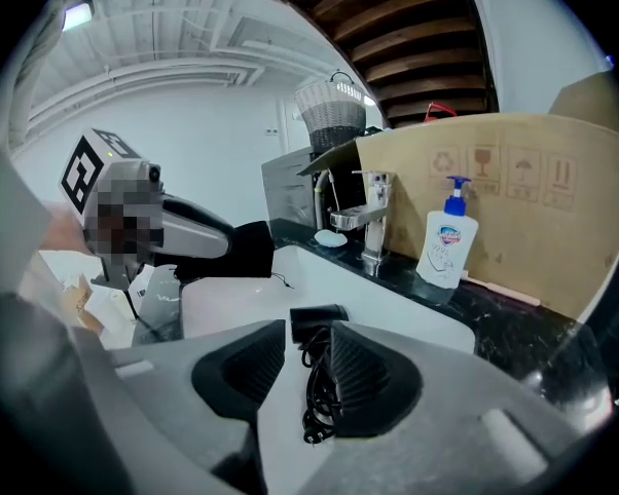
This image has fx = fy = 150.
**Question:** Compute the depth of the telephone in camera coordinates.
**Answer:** No telephone in view, so I can't say.

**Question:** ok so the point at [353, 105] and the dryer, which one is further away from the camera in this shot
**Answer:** Probably the point at [353, 105].

